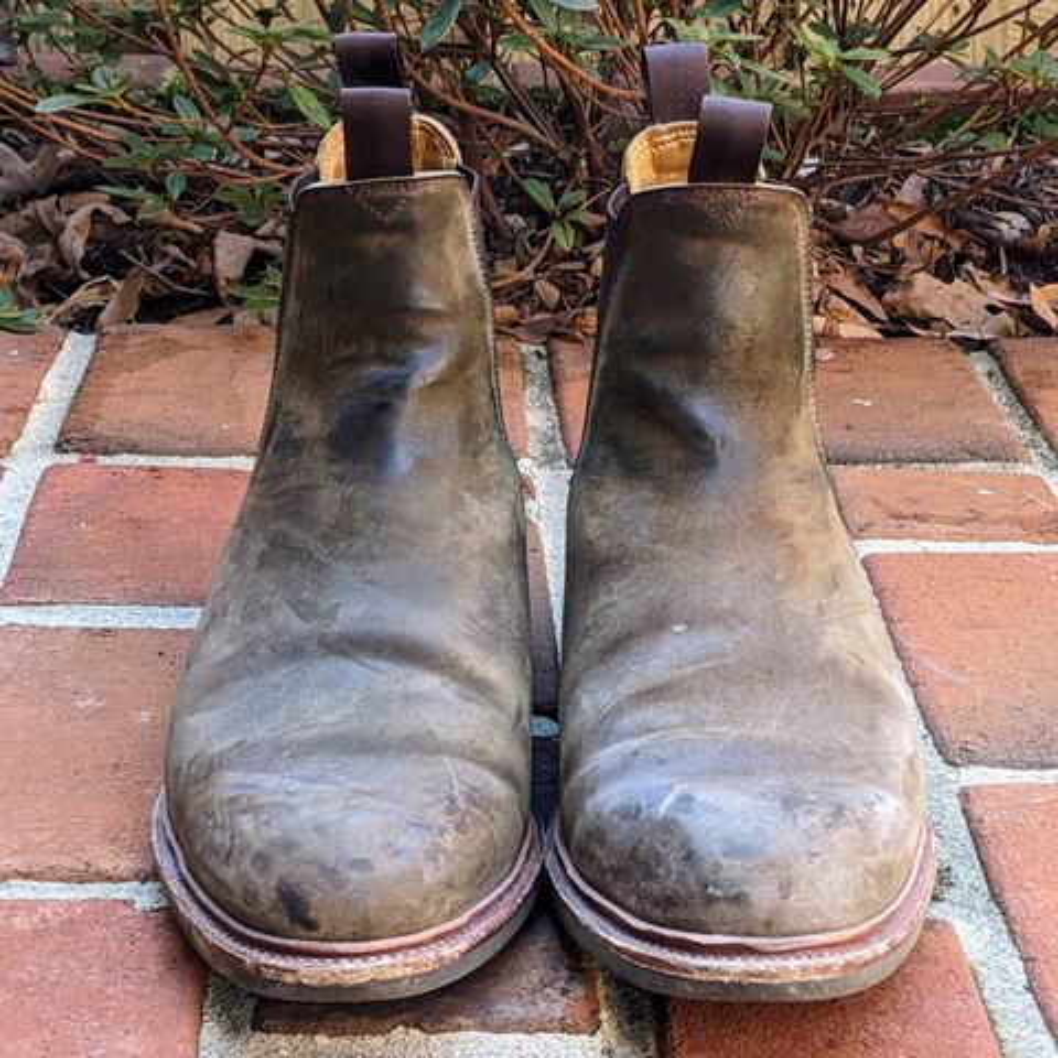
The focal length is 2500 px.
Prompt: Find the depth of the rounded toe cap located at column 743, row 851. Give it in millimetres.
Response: The camera is 717 millimetres from the rounded toe cap located at column 743, row 851.

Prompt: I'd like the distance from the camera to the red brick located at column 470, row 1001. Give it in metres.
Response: Roughly 0.749 metres.

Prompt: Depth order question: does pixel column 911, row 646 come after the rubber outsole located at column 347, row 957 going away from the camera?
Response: yes

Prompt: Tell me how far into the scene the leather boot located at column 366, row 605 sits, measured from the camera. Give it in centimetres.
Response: It's roughly 81.2 centimetres from the lens.

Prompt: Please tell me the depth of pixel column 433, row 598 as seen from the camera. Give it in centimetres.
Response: Pixel column 433, row 598 sits about 81.9 centimetres away.

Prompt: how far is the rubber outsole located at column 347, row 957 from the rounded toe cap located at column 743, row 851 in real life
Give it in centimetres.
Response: Roughly 11.8 centimetres in a straight line.

